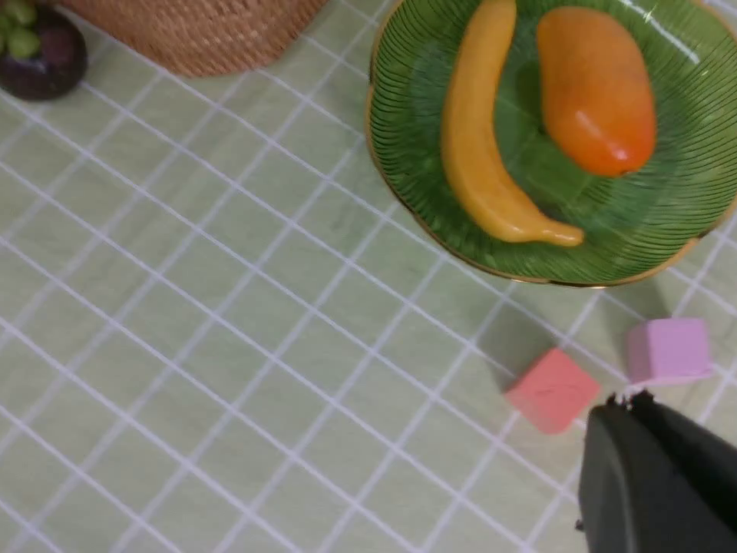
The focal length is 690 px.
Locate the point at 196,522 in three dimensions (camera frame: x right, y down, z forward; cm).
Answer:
(-10.4, 14.8, 41.7)

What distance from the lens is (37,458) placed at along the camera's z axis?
424 mm

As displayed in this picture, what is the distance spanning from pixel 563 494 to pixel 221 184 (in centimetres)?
30.2

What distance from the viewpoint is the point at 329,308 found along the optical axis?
1.515 ft

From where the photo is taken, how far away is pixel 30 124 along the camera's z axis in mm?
493

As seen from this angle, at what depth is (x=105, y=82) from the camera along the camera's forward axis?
1.655 ft

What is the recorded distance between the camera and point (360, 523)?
421 mm

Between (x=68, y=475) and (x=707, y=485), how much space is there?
0.415 m

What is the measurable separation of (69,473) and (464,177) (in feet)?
1.013

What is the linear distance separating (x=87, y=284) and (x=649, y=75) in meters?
0.422

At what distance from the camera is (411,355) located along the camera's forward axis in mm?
455

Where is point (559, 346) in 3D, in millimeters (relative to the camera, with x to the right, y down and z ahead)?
(125, 46, 460)

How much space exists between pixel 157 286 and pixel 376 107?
19.2cm

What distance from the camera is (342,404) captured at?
1.451ft

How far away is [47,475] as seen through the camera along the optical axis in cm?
42.1

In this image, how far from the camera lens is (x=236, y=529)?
1.367 feet

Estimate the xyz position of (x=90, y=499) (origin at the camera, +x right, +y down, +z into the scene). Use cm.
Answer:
(-16.8, 13.5, 41.8)

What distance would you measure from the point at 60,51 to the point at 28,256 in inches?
5.30
